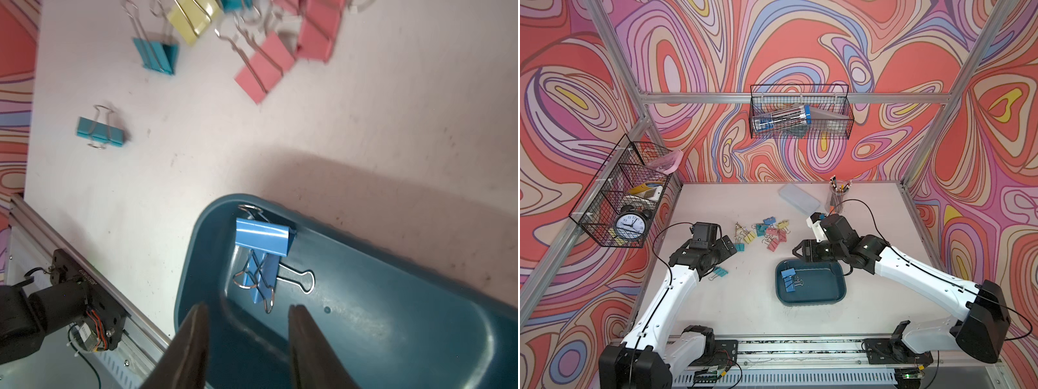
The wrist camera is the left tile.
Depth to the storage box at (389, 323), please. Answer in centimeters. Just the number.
18.5
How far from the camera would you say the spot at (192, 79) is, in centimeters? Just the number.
25.5
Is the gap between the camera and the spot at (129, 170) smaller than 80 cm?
yes
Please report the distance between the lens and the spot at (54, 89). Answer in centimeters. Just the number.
37.9
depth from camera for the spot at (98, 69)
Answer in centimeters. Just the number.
32.5
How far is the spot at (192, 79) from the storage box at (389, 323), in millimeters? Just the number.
304
